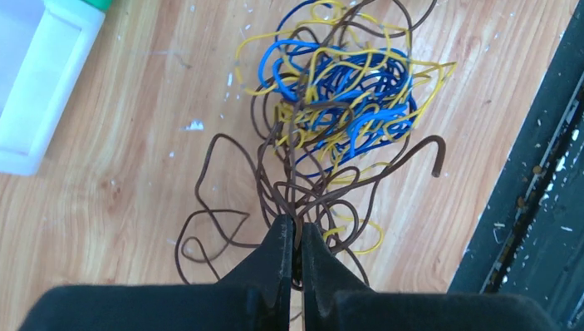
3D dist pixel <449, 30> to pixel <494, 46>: 3 cm
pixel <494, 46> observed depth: 25 cm
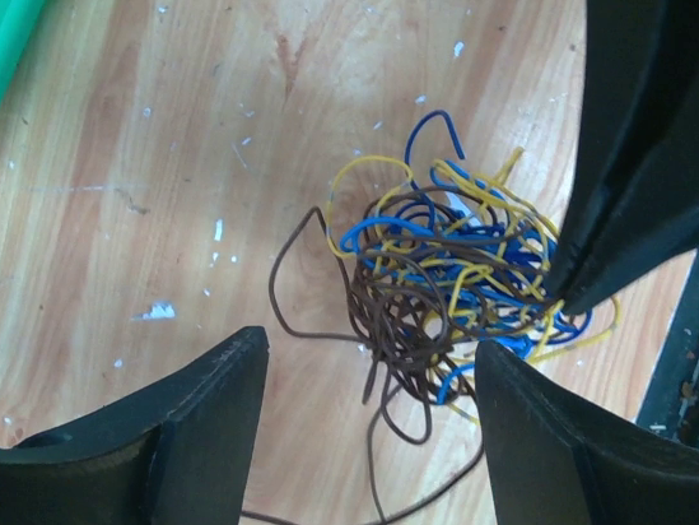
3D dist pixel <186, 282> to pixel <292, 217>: 5 cm
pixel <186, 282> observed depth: 23 cm
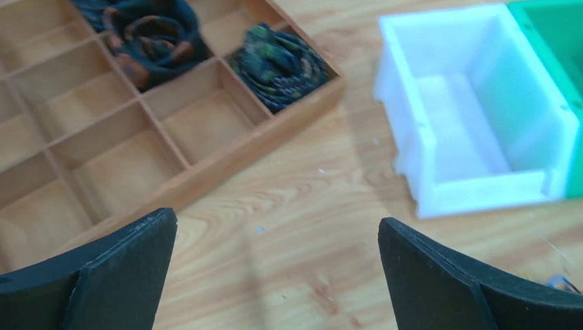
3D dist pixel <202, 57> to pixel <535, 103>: 29 cm
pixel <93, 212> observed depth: 30 cm
